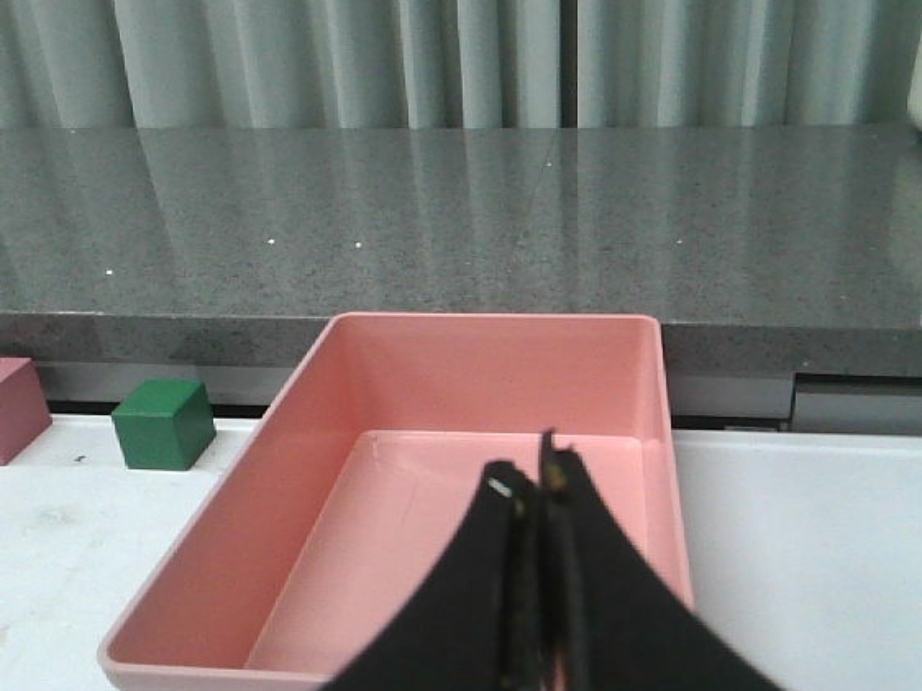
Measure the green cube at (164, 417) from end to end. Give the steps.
Real span ≈ 6.6 cm
Edges: (164, 379), (164, 468)
Span in the image = 468 - 379 = 89 px
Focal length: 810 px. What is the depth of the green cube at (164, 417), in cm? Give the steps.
Depth = focal length × real span / span in the image = 810 × 6.6 / 89 = 60.1 cm
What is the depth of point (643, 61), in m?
1.16
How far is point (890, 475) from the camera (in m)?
0.57
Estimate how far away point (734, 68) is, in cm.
114.3
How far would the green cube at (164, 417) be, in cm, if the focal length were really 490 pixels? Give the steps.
Depth = focal length × real span / span in the image = 490 × 6.6 / 89 = 36.3 cm
